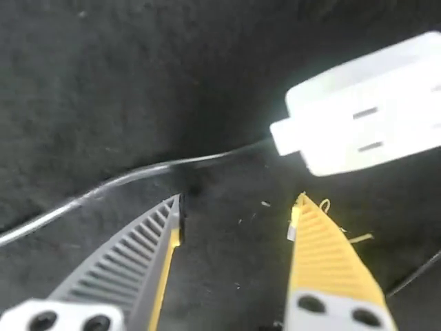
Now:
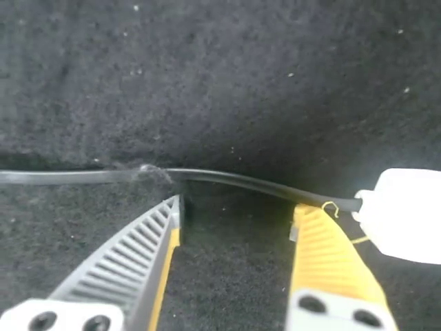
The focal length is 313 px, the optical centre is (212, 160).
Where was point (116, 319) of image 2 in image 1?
on the gripper
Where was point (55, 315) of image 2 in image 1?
on the gripper
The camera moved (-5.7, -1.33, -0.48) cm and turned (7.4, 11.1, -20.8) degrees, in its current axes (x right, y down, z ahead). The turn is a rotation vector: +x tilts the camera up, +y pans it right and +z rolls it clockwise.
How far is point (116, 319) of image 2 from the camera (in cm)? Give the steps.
Same point in image 1: it moves with the camera, so can't triangulate
Estimated depth ≈ 6.4 cm
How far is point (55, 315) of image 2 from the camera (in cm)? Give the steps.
Same point in image 1: it moves with the camera, so can't triangulate
Estimated depth ≈ 6.5 cm
